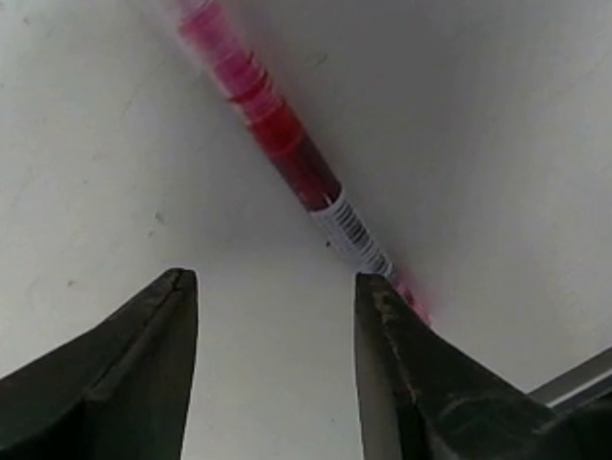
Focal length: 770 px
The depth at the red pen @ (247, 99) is fifteen centimetres.
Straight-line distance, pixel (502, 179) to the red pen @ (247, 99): six centimetres.
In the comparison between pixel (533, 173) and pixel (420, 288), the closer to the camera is pixel (533, 173).
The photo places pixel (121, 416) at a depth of nine centimetres.
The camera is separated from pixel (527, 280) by twenty centimetres.
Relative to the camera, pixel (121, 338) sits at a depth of eleven centimetres.
